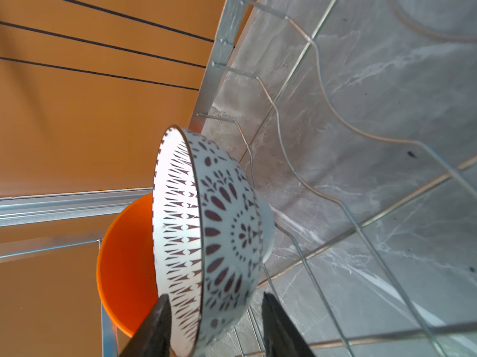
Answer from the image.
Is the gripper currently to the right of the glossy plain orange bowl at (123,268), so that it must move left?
Yes.

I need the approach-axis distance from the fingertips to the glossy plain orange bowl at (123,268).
0.061 metres along the approach axis.

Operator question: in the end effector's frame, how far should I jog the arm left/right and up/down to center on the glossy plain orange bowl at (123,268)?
Go 0.072 metres left and 0.044 metres down.

